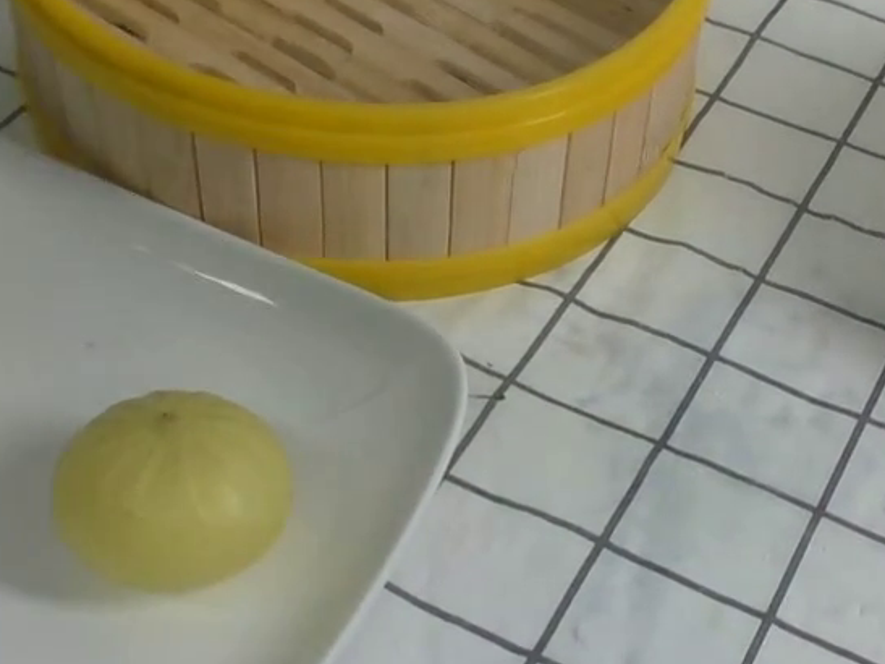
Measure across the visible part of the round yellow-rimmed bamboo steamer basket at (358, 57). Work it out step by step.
Real size: about 20.5 cm
Opposite edges: (23, 83), (693, 83)
Size in the image = 693 - 23 = 670 px
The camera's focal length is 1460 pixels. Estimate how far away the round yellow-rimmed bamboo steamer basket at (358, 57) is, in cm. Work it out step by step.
Distance = focal length * real size / size in the image = 1460 * 20.5 / 670 = 44.7 cm
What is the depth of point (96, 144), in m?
0.43
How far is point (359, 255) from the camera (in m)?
0.43
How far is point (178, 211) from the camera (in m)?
0.43
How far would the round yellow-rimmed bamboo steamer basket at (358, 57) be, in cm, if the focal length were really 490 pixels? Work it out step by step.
Distance = focal length * real size / size in the image = 490 * 20.5 / 670 = 15.0 cm
